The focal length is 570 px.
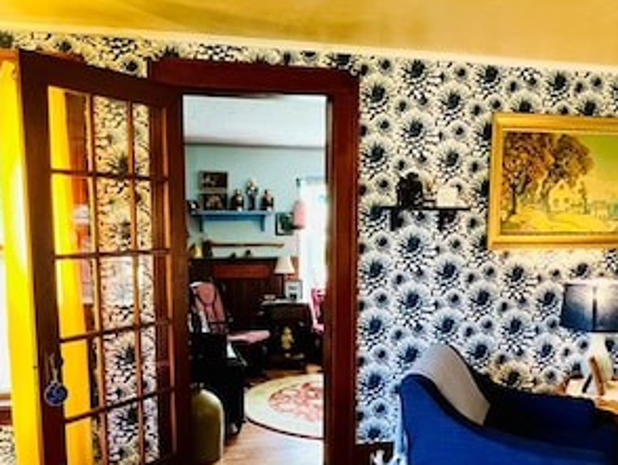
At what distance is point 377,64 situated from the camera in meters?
3.38

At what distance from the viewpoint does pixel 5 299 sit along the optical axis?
2813mm

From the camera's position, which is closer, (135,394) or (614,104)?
(135,394)

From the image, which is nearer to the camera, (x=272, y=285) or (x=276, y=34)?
(x=276, y=34)

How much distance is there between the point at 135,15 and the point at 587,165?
9.14ft

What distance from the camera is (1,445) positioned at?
2.84 m

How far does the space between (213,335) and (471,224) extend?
2.01 m

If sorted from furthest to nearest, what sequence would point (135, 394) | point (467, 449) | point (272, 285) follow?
point (272, 285) → point (135, 394) → point (467, 449)

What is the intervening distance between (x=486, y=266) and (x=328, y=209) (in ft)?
3.46

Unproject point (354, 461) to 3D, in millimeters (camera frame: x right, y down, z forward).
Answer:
(266, 1377, 3312)

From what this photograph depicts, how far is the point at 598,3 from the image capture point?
8.73ft

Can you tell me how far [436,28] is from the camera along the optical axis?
9.79 ft

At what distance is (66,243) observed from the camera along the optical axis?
261 cm

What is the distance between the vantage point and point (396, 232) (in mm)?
3426

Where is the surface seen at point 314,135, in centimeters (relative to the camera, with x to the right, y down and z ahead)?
(4, -101, 632)

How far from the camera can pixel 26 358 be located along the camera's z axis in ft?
8.71

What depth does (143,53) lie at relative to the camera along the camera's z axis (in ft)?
9.95

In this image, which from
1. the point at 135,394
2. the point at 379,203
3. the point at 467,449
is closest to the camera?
the point at 467,449

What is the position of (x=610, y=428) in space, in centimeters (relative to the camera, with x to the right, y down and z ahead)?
(149, 98, 283)

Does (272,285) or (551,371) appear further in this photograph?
(272,285)

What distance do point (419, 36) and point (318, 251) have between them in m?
4.32

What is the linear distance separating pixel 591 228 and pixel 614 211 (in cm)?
19

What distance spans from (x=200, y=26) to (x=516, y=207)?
2.12 m
